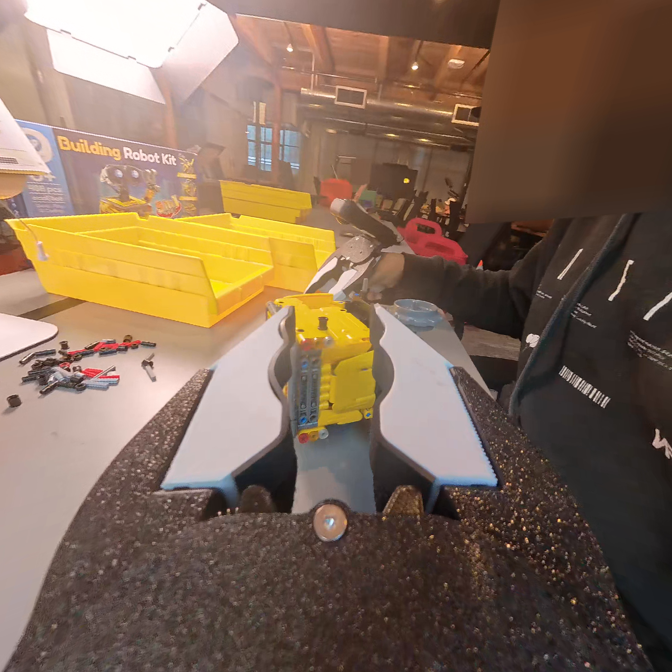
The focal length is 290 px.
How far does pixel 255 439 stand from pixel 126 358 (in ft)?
1.098

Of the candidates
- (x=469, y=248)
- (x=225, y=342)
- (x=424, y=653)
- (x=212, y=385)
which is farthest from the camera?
(x=469, y=248)

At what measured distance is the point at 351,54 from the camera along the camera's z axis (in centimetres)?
477.4

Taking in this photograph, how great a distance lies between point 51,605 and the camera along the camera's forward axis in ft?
0.148

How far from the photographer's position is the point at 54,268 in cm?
41.3

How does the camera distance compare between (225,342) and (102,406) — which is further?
(225,342)

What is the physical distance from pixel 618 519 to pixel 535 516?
0.216 m

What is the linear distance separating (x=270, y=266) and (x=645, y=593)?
0.562m

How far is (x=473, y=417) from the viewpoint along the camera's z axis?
0.254ft

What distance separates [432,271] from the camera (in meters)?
0.504

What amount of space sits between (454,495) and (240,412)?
5.5 centimetres

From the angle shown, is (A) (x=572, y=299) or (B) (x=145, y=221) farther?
(B) (x=145, y=221)

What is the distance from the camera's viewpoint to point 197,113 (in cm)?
68.1

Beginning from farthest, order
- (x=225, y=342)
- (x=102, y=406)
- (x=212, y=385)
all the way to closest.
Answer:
(x=225, y=342) → (x=102, y=406) → (x=212, y=385)

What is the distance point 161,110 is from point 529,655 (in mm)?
883

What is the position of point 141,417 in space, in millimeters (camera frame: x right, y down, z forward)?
(-171, 72, 256)

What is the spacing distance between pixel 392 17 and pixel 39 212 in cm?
442.8

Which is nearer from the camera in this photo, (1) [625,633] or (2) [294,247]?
(1) [625,633]

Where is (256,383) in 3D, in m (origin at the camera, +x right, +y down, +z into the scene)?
(-0.024, 0.015, 0.088)

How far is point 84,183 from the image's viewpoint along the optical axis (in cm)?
51.5

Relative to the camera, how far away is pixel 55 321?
0.375m

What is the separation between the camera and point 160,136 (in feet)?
2.085

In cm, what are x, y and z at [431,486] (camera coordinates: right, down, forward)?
(2.1, 3.3, 6.3)
